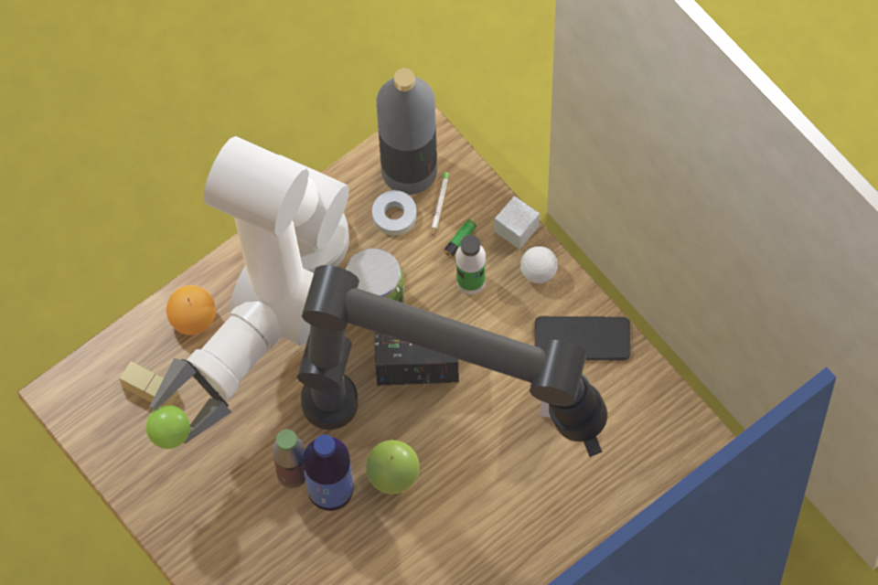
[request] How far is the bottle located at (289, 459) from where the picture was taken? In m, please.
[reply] 4.59 meters.
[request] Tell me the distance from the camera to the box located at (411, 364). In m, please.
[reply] 4.68 meters.
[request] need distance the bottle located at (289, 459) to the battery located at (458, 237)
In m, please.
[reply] 0.48 meters.
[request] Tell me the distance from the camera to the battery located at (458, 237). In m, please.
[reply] 4.83 meters.
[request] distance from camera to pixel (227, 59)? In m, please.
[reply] 5.91 meters.
